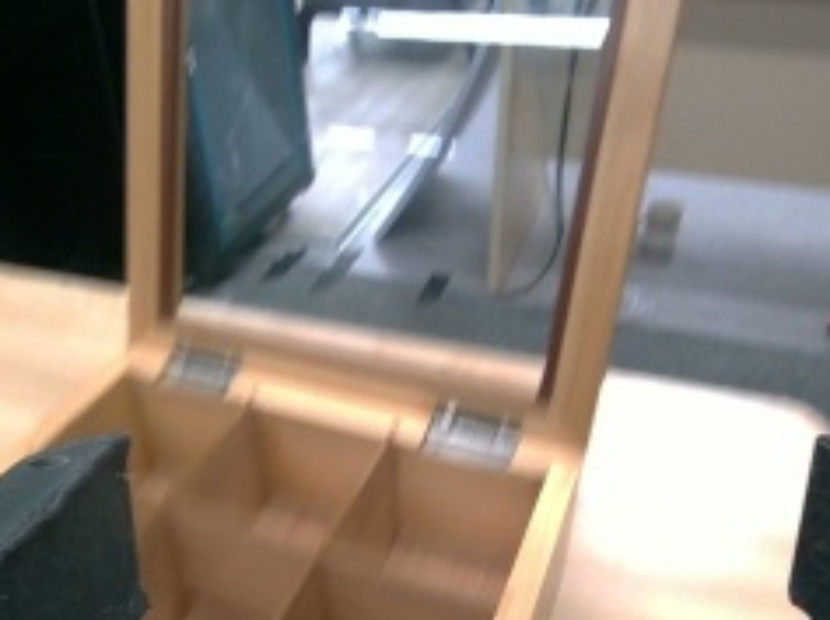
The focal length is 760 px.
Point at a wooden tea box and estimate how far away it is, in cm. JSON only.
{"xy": [369, 586], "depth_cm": 29.5}
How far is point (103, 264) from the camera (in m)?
1.586
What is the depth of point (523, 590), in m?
0.246
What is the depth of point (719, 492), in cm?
39.6
